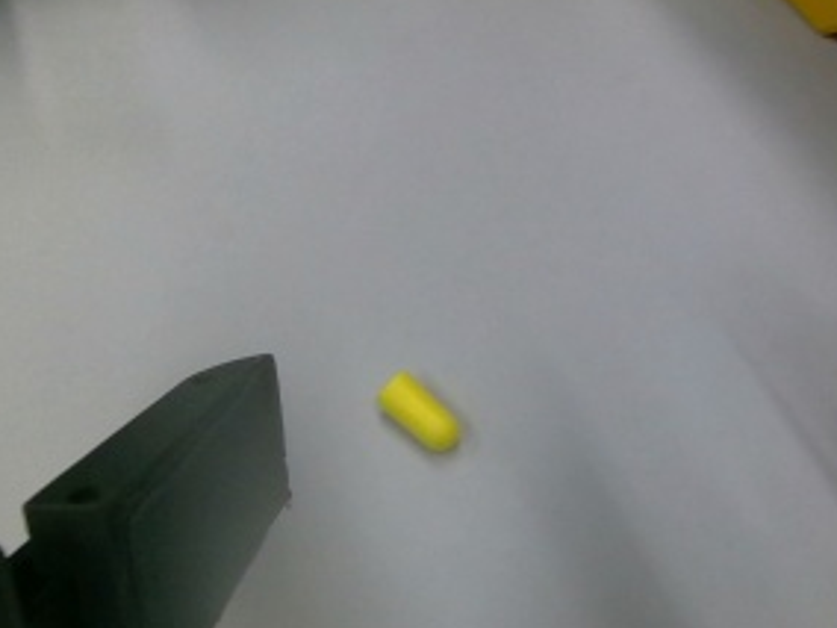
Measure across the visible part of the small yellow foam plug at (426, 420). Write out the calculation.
Real size ≈ 2.6 cm
Edge pixels: (389, 383), (453, 447)
Apparent size = √((453 - 389)² + (447 - 383)²) = 91 px
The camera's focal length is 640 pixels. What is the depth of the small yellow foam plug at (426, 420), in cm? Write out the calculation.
Distance from the camera = focal length · real size / apparent size = 640 · 2.6 / 91 = 18.3 cm
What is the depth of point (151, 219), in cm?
22.6
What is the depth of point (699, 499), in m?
0.175
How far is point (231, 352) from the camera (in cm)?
19.9
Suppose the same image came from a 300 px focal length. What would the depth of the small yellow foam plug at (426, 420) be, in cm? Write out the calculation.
Distance from the camera = focal length · real size / apparent size = 300 · 2.6 / 91 = 8.6 cm
